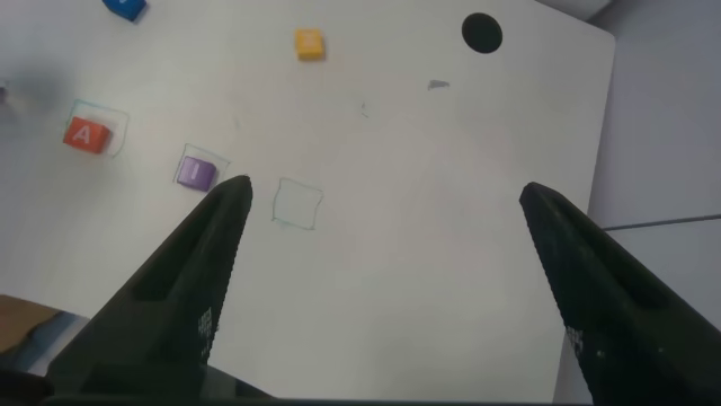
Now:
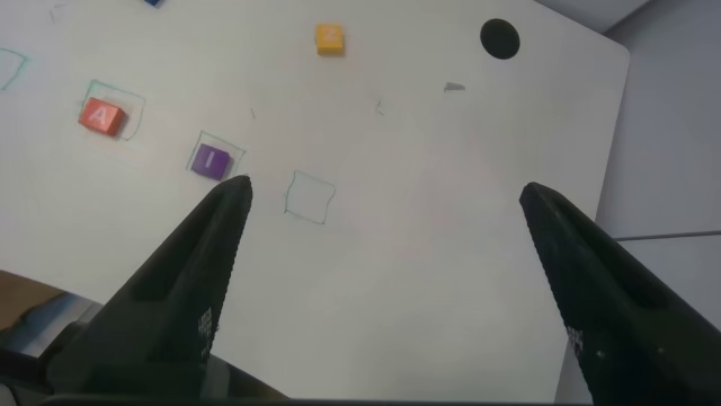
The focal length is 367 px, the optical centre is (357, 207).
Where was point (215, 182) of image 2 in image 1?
[203, 191]
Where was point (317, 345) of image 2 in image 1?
[311, 351]
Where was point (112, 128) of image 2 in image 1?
[96, 145]
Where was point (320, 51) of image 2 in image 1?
[301, 56]
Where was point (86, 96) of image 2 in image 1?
[69, 116]
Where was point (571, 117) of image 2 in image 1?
[559, 108]
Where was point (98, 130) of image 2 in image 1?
[83, 148]
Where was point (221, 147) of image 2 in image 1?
[206, 158]
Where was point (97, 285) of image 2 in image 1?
[90, 302]
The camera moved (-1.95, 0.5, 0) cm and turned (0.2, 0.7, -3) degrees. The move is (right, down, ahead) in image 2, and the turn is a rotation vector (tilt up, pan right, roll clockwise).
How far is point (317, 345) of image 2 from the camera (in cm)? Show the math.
Match in image 1: (311, 351)
Lens distortion: small
With the camera's turn undone = (311, 351) rotated by (-0.2, -0.7, 3) degrees = (299, 350)
Disparity in x = 299 - 317 = -18 px
Pixels from centre = 299 - 357 = -58 px
Depth = (focal length * move right - pixels from centre * move ahead) / disparity = (367 * (-1.95) - (-58) * 0) / (-18) = (-715.65 - 0) / (-18) = -715.65 / (-18) = 39.8 cm
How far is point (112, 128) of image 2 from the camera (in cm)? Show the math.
Match in image 1: (96, 145)
Lens distortion: small
With the camera's turn undone = (96, 145) rotated by (-0.2, -0.7, 3) degrees = (93, 132)
Disparity in x = 93 - 112 = -19 px
Pixels from centre = 93 - 357 = -264 px
Depth = (focal length * move right - pixels from centre * move ahead) / disparity = (367 * (-1.95) - (-264) * 0) / (-19) = (-715.65 - 0) / (-19) = -715.65 / (-19) = 37.7 cm
